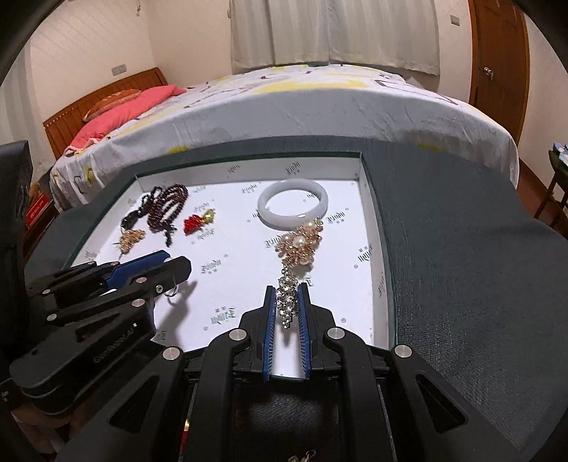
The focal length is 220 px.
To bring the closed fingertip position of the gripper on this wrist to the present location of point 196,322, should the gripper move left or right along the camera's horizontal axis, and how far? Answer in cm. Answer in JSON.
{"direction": "left", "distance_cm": 6.6}

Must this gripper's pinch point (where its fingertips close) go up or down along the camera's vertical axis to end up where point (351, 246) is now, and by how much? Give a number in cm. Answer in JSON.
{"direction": "up", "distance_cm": 3.0}

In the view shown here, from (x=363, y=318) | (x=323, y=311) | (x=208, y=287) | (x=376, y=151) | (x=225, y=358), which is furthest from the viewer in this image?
(x=376, y=151)

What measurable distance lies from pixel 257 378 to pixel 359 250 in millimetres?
129

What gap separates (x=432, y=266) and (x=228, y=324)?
6.40 inches

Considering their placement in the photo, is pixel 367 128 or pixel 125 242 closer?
pixel 125 242

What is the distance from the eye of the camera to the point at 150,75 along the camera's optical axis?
52.10 inches

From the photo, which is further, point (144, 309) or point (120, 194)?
point (120, 194)

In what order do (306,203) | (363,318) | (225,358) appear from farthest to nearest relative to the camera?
(306,203) > (363,318) > (225,358)

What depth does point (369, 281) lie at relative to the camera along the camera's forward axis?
14.6 cm

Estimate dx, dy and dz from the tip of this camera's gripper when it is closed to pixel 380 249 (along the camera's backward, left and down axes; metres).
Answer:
(-0.009, -0.062, -0.029)

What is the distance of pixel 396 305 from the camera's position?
0.101 metres

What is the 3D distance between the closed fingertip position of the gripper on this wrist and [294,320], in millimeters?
18

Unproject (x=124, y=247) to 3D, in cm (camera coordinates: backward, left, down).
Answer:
(-19.9, 18.6, 1.1)

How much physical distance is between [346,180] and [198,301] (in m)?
0.191

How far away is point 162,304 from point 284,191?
16.3 cm

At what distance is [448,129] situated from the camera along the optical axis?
29.8 cm

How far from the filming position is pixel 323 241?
17.8 centimetres

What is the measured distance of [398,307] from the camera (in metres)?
0.131

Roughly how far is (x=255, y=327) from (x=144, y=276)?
0.257ft

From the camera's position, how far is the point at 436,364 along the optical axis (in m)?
0.097

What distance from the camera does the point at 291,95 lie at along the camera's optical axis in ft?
1.155

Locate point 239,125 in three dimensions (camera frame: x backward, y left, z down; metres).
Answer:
(-0.404, 0.098, -0.236)

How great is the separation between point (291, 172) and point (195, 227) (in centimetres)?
12.0

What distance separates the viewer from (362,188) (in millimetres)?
206

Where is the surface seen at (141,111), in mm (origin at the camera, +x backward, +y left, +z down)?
(-929, 876, -769)

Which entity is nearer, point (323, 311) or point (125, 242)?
point (323, 311)
